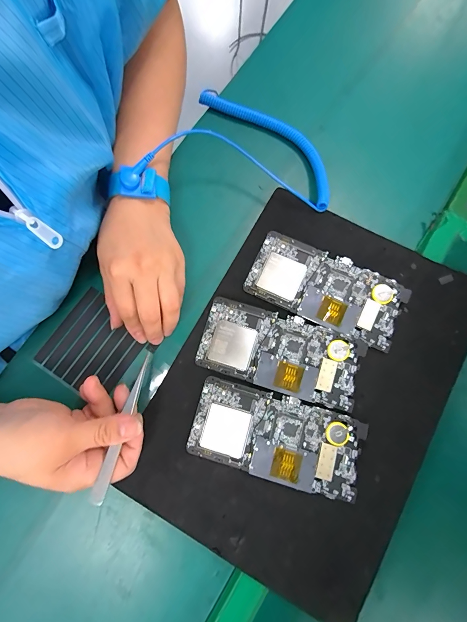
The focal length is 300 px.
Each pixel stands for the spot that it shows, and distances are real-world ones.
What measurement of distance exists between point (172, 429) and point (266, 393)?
97 millimetres

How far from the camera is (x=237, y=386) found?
0.286 m

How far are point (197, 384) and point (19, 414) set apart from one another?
14.5 cm

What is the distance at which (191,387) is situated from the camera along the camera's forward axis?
0.956 ft

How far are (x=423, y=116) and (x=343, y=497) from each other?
23.06 inches

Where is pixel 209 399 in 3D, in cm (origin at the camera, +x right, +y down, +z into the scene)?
(-2.3, 8.6, 28.5)

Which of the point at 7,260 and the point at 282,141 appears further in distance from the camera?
the point at 282,141

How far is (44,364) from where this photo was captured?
0.296m

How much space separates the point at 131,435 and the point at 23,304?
0.135 m

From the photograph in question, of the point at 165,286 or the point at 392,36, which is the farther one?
the point at 392,36

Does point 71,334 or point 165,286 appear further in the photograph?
point 71,334

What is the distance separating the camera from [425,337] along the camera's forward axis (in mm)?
293

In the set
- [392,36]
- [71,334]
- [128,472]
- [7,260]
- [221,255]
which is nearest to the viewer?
[7,260]

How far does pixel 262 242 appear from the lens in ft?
1.045

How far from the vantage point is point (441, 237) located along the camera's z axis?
1.070 ft

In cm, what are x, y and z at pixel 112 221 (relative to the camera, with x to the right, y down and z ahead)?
(-10.9, -8.0, 26.6)

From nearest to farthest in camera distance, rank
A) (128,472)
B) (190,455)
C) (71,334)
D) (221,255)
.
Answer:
(128,472)
(190,455)
(71,334)
(221,255)

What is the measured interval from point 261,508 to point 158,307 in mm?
201

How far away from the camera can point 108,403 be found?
0.268 meters

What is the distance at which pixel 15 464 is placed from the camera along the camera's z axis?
213mm

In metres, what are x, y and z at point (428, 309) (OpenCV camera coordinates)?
(0.197, -0.002, 0.298)

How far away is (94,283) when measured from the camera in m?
0.309

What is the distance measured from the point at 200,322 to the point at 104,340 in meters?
0.103
